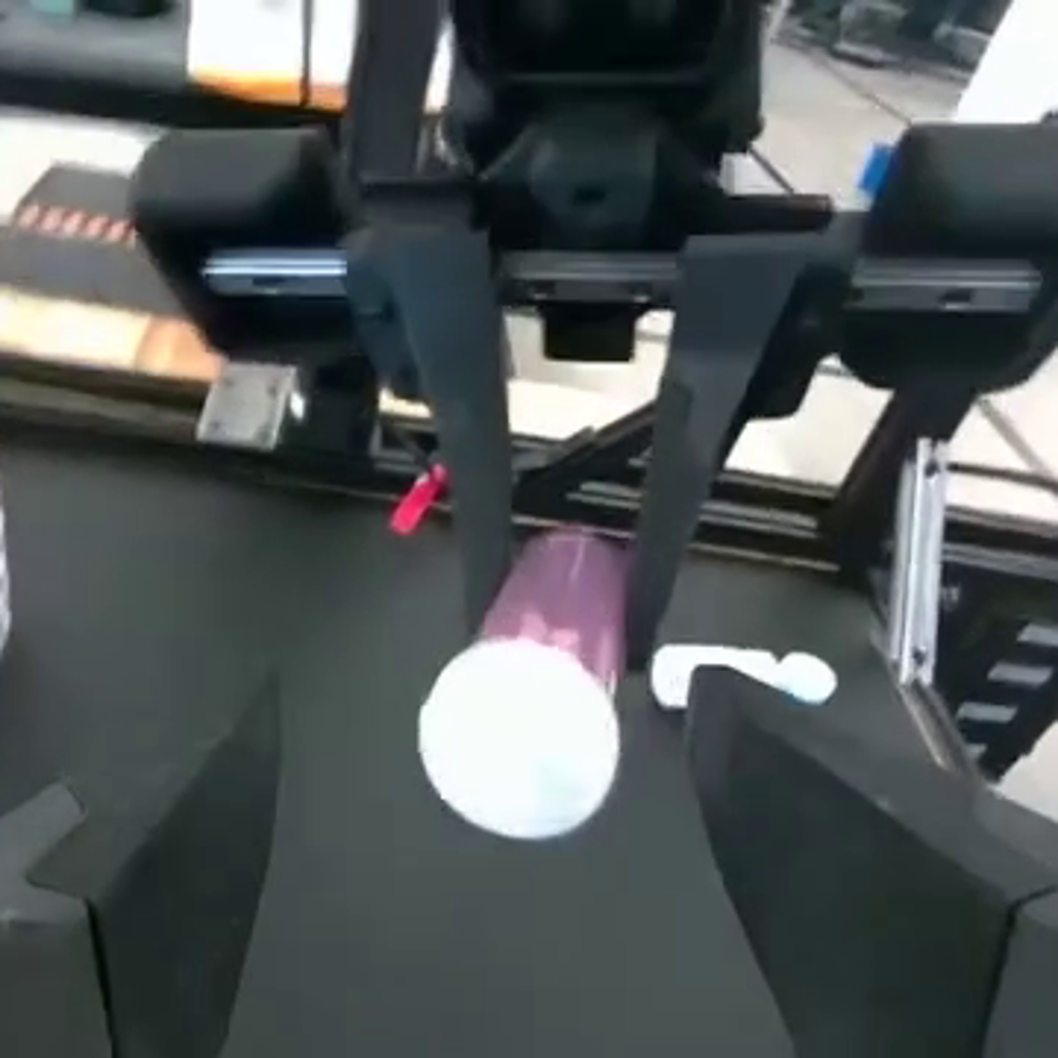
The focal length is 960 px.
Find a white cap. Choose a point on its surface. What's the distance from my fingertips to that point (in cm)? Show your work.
Where the fingertips would meet: pixel (490, 704), depth ~ 11.0 cm
White cap: pixel (521, 736), depth ~ 11.9 cm
Forward = object depth - fingertip depth = 11.9 - 11.0 = 0.9 cm
Right of the fingertips ~ 0.5 cm
Down from the fingertips ~ 0.6 cm
Straight-line distance = sqrt(forward**2 + right**2 + down**2) = sqrt(0.9**2 + 0.5**2 + 0.6**2) = 1.2 cm
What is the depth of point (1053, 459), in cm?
252.0
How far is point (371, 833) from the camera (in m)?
0.419
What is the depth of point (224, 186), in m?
0.183
